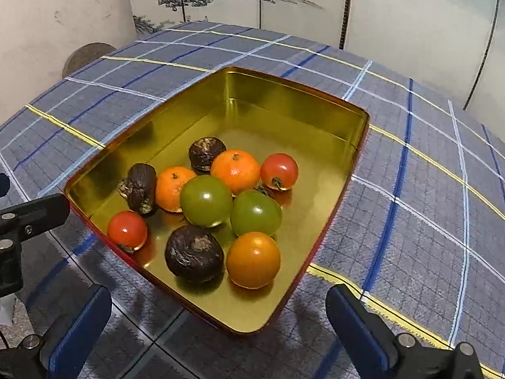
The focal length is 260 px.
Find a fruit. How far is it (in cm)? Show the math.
Location: (205, 201)
Edge pixels: (194, 177), (218, 225)
Size in the image = √((218 - 194)² + (225 - 177)²) = 54 px
Real size ≈ 3.6 cm
Distance from the camera = focal length · real size / size in the image = 260 · 3.6 / 54 = 17.3 cm
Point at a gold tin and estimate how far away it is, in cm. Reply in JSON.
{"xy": [302, 113], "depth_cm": 26.0}
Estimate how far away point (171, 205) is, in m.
0.19
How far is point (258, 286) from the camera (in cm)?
15.3
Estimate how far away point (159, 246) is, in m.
0.19
